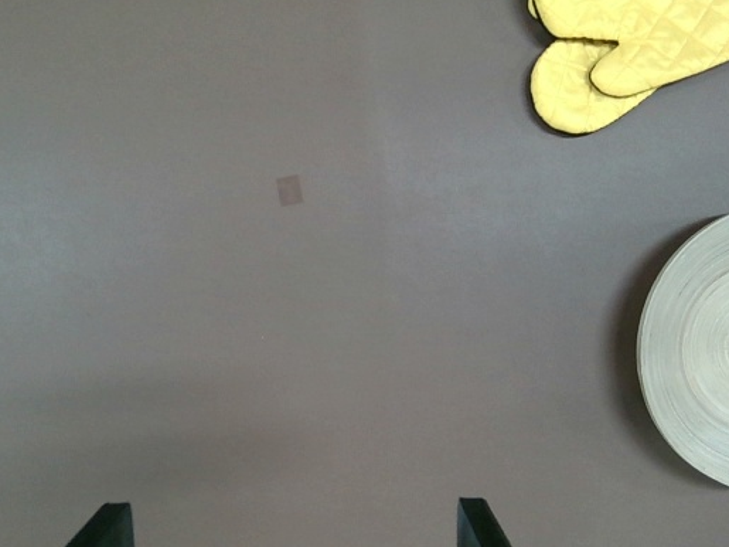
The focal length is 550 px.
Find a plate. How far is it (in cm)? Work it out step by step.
Position in the image: (711, 325)
Opposite edges: (709, 226), (709, 475)
Apparent span = 475 - 226 = 249 px
True span ≈ 25.6 cm
Depth = focal length · true span / apparent span = 550 · 25.6 / 249 = 56.5 cm
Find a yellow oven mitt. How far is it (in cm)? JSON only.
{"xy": [678, 17], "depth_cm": 54.5}
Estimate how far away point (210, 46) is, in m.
0.570
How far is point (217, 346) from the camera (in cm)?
58.5
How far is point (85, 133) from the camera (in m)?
0.575
